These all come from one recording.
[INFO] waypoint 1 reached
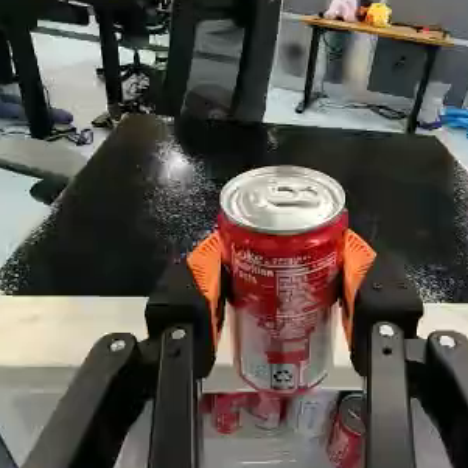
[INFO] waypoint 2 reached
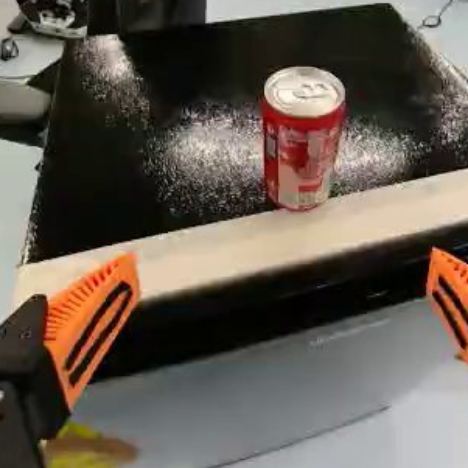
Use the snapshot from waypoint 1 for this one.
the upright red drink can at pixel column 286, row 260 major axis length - 4 inches
